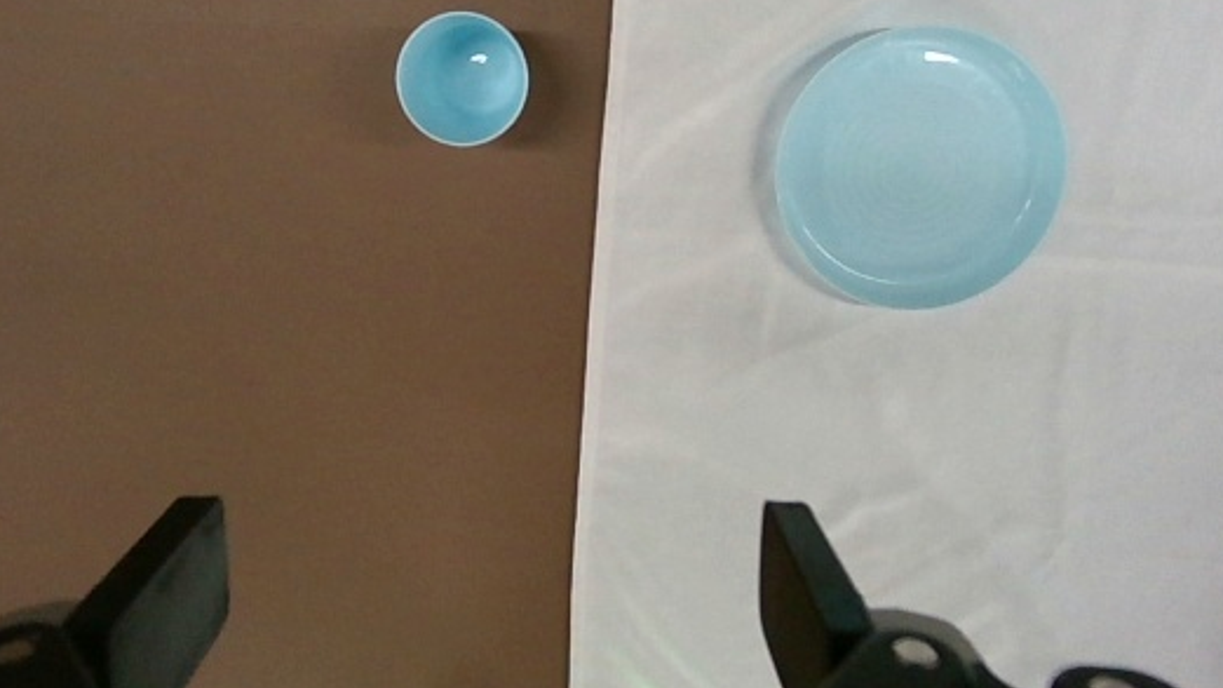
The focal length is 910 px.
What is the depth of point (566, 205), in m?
0.616
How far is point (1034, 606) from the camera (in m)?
0.650
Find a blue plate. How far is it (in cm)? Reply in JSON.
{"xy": [919, 167], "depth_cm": 59.5}
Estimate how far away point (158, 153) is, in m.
0.624
